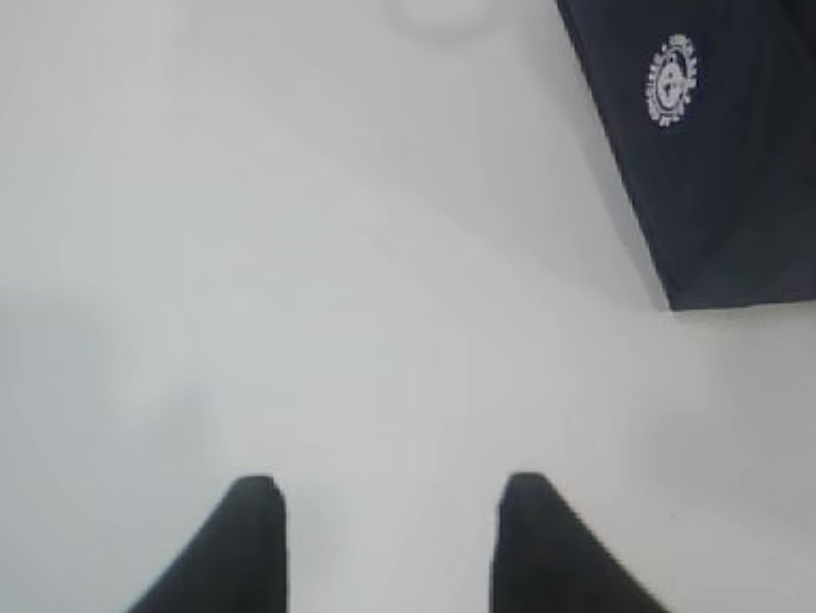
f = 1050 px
To approach the white round logo from its side facing toward the gripper, should you come in from the right or left, in the camera's view?
[a] left
[b] right
a
With pixel x growing to the right, is the white round logo's x-coordinate larger or smaller than the gripper's in the camera image?
[a] smaller
[b] larger
b
